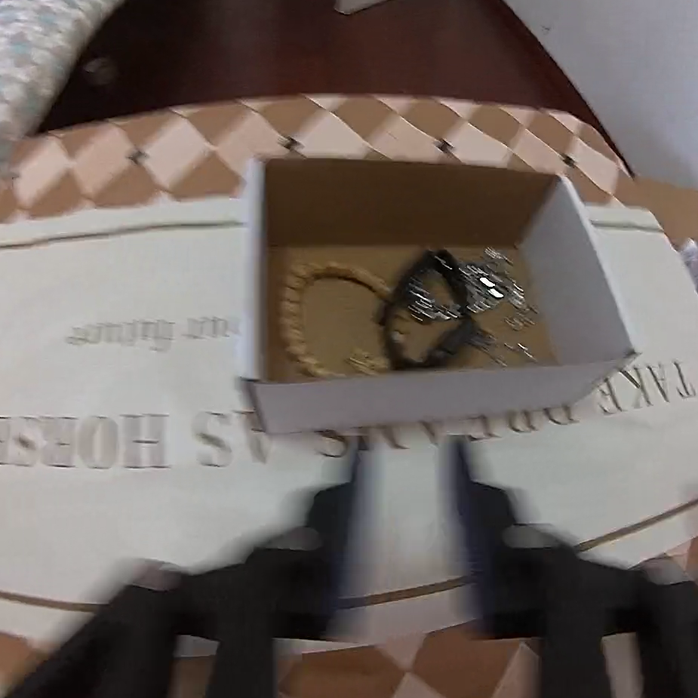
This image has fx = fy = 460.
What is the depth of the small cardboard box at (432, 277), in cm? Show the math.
Real size ≈ 13.7 cm
Edge pixels: (424, 163), (442, 420)
Apparent size = √((442 - 424)² + (420 - 163)²) = 258 px
Distance = focal length × real size / apparent size = 460 × 13.7 / 258 = 24.4 cm
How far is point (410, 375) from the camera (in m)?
0.176
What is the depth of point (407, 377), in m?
0.177
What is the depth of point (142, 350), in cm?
22.9
